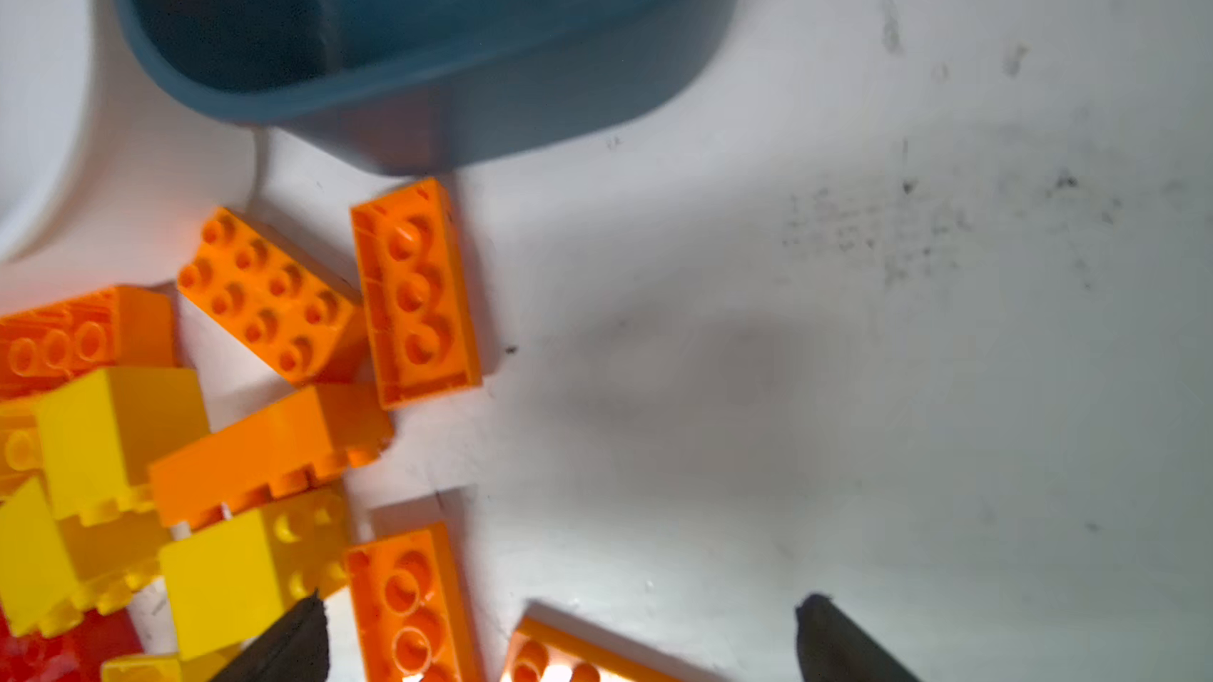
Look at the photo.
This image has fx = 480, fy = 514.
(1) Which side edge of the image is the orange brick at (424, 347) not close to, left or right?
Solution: Right.
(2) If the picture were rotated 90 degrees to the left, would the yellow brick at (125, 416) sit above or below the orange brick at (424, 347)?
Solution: Below.
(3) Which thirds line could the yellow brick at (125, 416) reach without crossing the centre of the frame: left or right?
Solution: Left.
